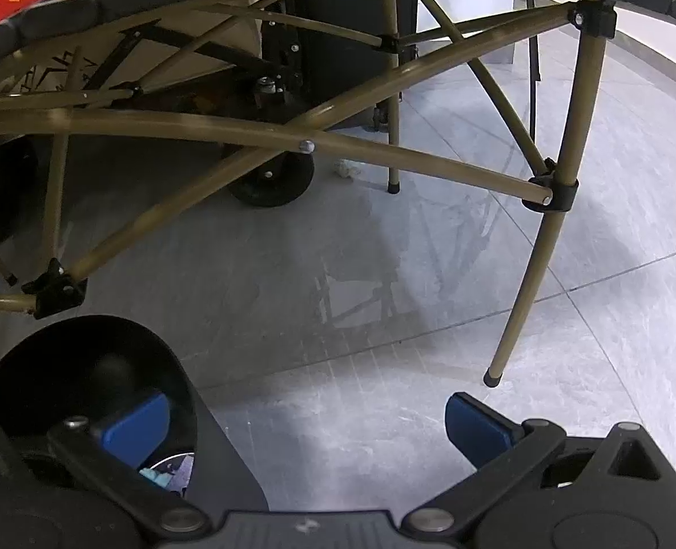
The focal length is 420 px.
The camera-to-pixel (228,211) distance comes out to 80.7 centimetres.
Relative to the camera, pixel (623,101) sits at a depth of 115.1 centimetres.
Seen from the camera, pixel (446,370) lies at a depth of 55.2 centimetres.
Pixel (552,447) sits 7.6 centimetres from the camera.
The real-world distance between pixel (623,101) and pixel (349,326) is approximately 132.0 centimetres.
